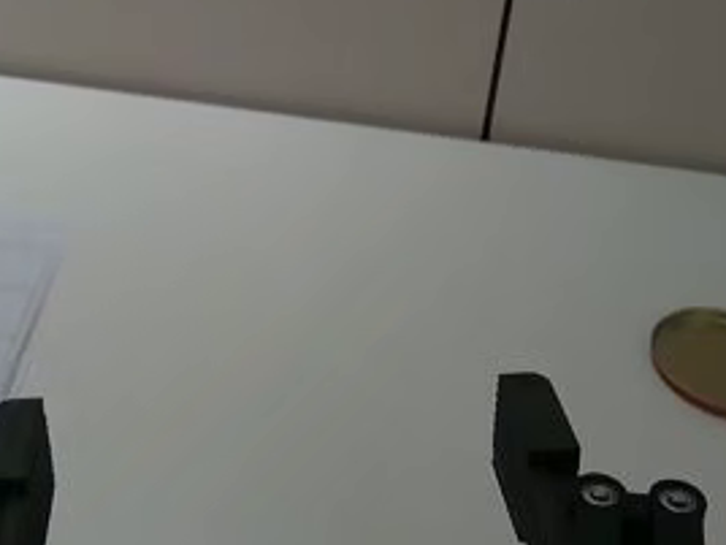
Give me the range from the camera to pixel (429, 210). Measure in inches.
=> 21.7
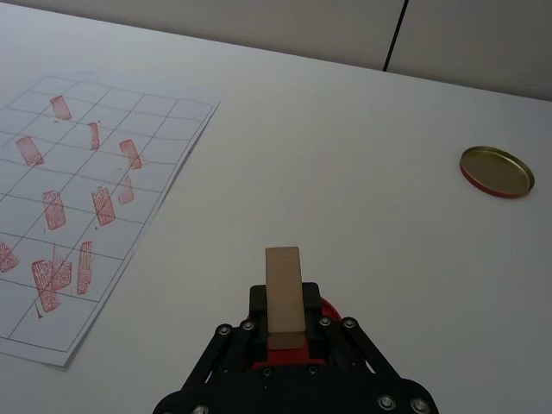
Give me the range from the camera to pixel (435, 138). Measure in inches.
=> 13.5
